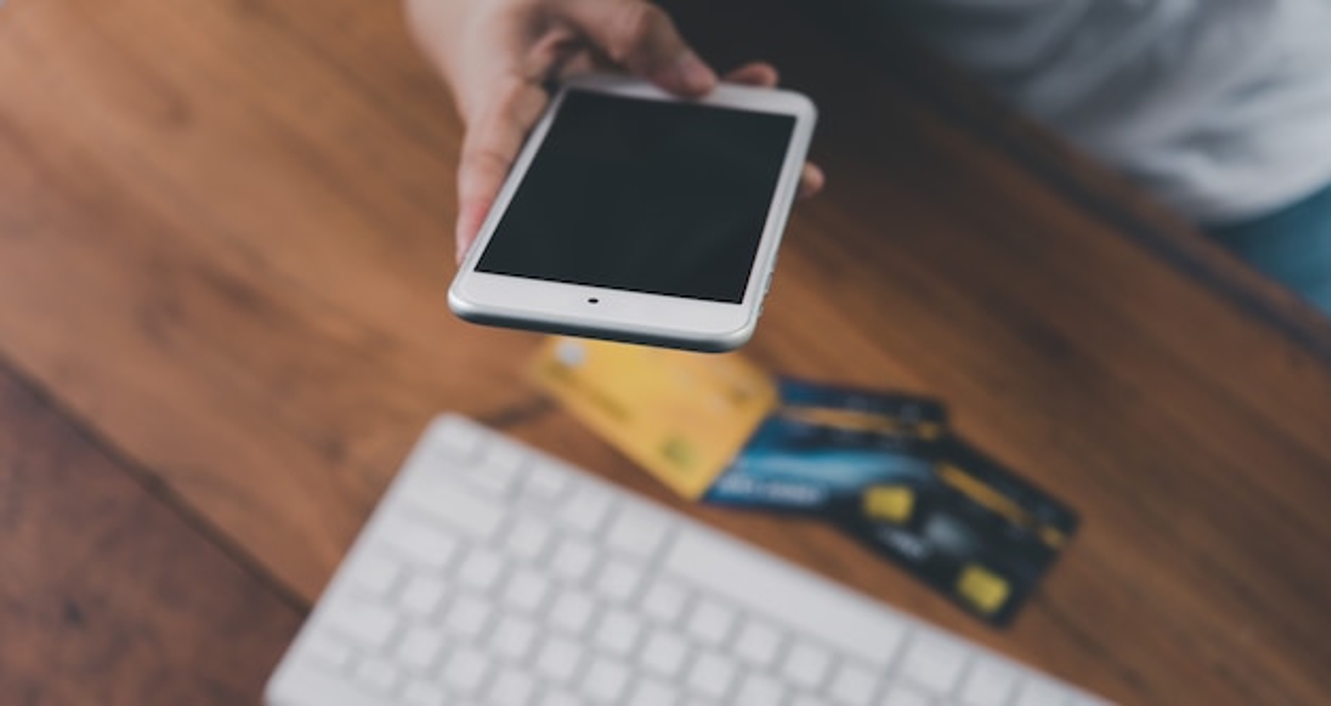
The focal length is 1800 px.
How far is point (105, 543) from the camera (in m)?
0.626
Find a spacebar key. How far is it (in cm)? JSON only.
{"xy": [787, 594], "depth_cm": 61.6}
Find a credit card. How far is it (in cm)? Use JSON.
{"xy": [660, 405], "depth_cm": 64.7}
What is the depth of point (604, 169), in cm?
59.0
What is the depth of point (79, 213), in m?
0.673
